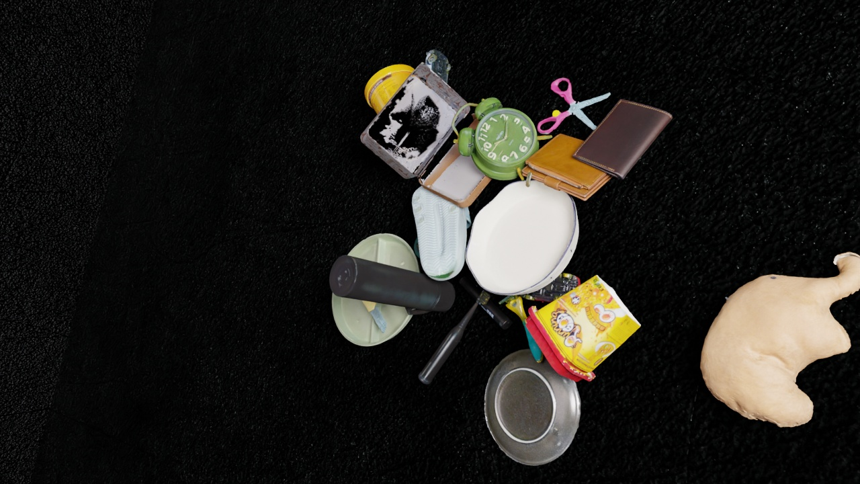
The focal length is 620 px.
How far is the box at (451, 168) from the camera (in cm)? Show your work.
Opposite edges: (369, 81), (486, 186)
Actual size across the view ≈ 28.8 cm
Apparent size = √((486 - 369)² + (186 - 81)²) = 157 px
Distance from the camera = focal length × actual size / apparent size = 620 × 28.8 / 157 = 113.7 cm
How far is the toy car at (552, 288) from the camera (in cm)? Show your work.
Opposite edges: (529, 300), (574, 275)
Actual size across the view ≈ 8.1 cm
Apparent size = √((574 - 529)² + (300 - 275)²) = 51 px
Distance from the camera = focal length × actual size / apparent size = 620 × 8.1 / 51 = 98.5 cm
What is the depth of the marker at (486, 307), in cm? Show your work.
Opposite edges: (460, 277), (509, 326)
Actual size across the view ≈ 12.0 cm
Apparent size = √((509 - 460)² + (326 - 277)²) = 69 px
Distance from the camera = focal length × actual size / apparent size = 620 × 12.0 / 69 = 107.8 cm
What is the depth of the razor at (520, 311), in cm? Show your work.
Opposite edges: (505, 297), (543, 358)
Actual size across the view ≈ 11.6 cm
Apparent size = √((543 - 505)² + (358 - 297)²) = 72 px
Distance from the camera = focal length × actual size / apparent size = 620 × 11.6 / 72 = 99.9 cm
